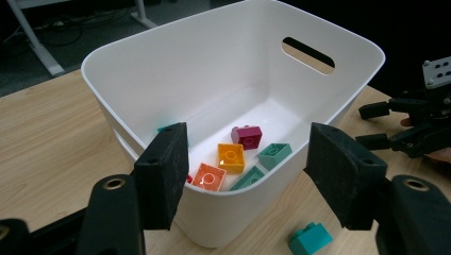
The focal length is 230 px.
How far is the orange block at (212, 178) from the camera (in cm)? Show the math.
True size ~ 3.1 cm
Endpoints: (197, 173), (222, 182)
Size in the image = sqrt((222 - 197)**2 + (182 - 173)**2) = 27 px
Depth = focal length * true size / size in the image = 230 * 3.1 / 27 = 26.4 cm
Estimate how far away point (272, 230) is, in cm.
25.7
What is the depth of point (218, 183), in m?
0.27
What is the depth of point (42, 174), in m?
0.27
